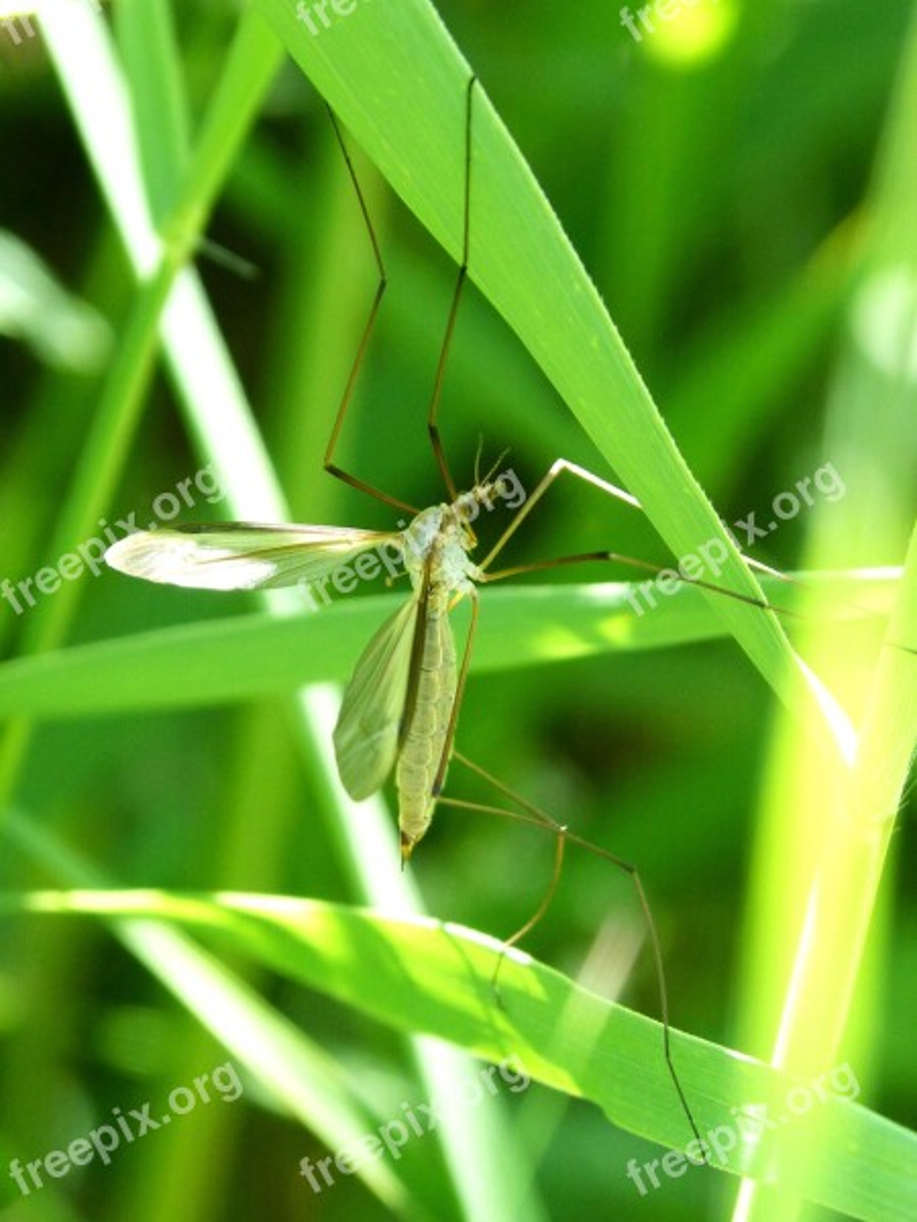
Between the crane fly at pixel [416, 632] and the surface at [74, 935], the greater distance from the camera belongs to the surface at [74, 935].
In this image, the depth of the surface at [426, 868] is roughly 17.6 cm.
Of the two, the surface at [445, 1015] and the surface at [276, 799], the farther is the surface at [276, 799].
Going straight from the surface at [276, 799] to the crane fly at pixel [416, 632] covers 4.1 cm.
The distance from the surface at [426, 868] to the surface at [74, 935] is 2.7 cm.
